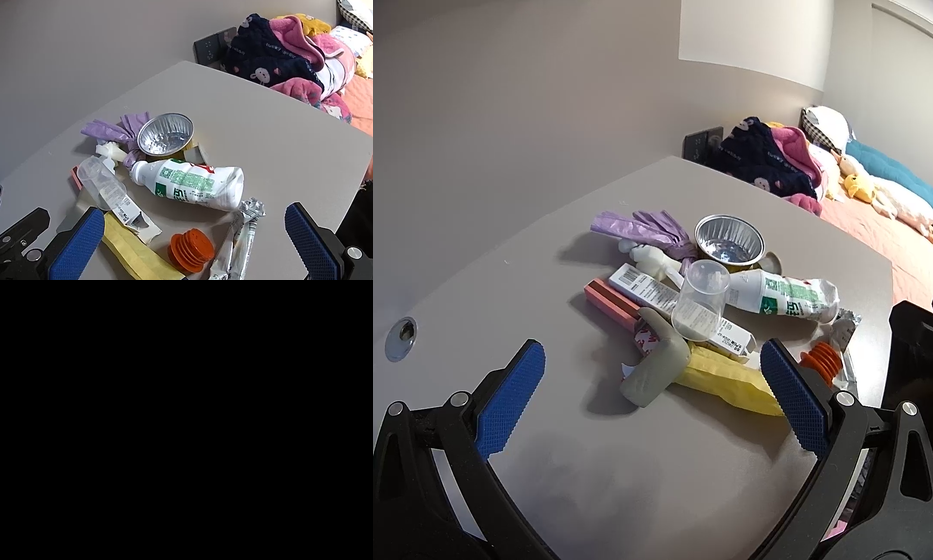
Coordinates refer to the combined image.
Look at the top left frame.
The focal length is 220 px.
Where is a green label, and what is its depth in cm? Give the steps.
Location: (194, 186)
Edges: (170, 175), (212, 186)
Apparent size = sqrt((212 - 170)^2 + (186 - 175)^2) = 43 px
Actual size: about 4.8 cm
Depth = focal length * actual size / apparent size = 220 * 4.8 / 43 = 24.6 cm
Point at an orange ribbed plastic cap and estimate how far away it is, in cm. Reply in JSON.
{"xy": [193, 250], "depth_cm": 18.1}
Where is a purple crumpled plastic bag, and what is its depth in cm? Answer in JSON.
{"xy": [115, 132], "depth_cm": 33.4}
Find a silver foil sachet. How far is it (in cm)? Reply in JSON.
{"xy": [226, 277], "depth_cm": 18.0}
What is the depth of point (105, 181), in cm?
27.1
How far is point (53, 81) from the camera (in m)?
0.363
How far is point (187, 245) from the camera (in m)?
0.185
